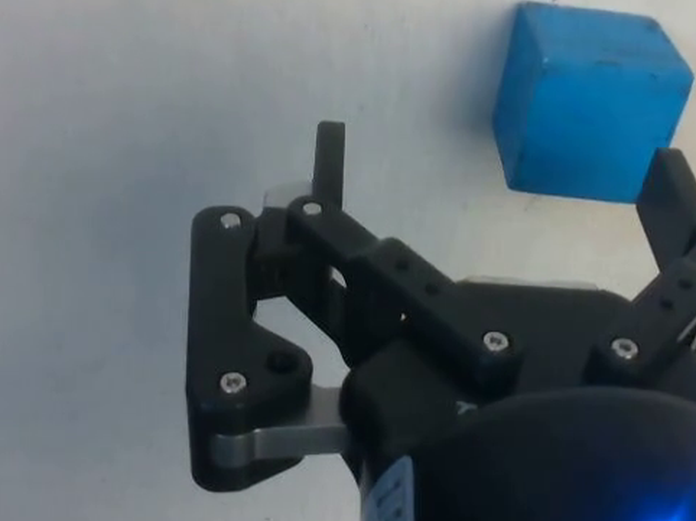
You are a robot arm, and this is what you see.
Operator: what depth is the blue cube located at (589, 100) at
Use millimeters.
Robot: 276 millimeters.
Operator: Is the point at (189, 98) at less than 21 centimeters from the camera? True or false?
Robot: False.
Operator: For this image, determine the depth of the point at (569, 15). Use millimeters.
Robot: 304 millimeters.
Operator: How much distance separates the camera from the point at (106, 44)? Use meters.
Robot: 0.323 meters.
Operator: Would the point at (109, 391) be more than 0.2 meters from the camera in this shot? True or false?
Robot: True.
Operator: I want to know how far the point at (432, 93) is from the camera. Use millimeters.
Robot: 332 millimeters.
